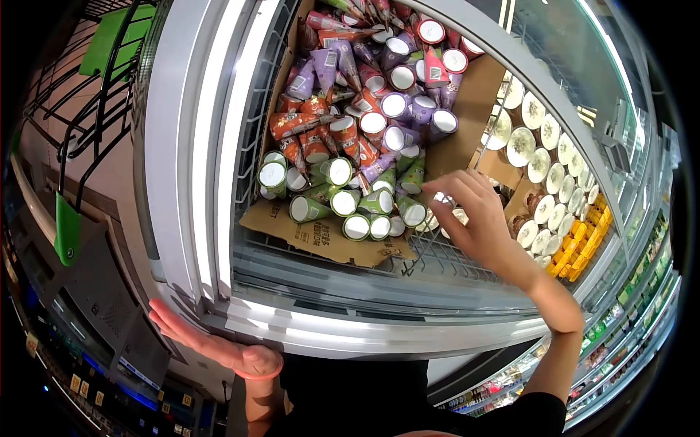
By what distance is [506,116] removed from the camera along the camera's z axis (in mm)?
361

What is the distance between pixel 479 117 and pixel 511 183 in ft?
1.108

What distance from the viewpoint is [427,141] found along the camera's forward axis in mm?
516

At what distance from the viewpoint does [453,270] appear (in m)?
0.518

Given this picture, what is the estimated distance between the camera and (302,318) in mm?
227

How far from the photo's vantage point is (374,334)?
24.4 centimetres

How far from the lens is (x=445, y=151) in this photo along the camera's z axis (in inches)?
17.46

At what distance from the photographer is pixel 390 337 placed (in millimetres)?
247

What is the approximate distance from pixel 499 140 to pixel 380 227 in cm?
34.8

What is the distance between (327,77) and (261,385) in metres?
0.550

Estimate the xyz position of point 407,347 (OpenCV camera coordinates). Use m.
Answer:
(0.080, 0.168, 0.248)

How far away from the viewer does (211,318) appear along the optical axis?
0.638 ft

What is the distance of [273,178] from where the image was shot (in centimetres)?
41.3

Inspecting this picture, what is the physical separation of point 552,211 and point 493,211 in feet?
2.040

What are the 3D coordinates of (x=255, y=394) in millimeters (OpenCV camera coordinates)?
(-131, 255, 229)

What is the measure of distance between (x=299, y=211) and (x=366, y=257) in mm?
173

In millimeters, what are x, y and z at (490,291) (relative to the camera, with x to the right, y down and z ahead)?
(440, 223, 556)

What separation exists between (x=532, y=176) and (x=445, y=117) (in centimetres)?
31.2
